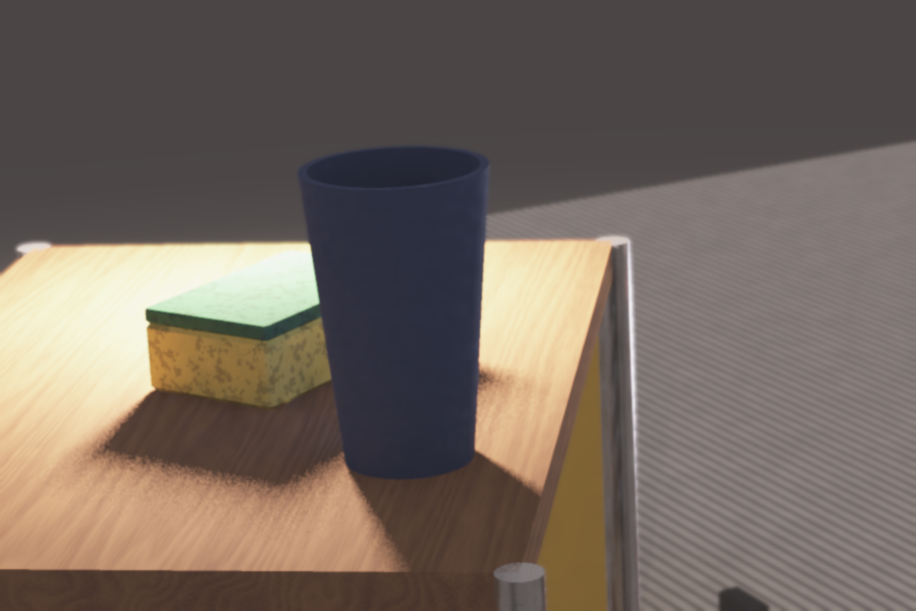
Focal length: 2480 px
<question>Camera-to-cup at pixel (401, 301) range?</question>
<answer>0.840 m</answer>
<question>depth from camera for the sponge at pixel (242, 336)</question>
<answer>0.941 m</answer>
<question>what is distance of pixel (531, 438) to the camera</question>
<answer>0.900 m</answer>
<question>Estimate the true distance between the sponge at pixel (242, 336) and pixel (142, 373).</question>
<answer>0.074 m</answer>
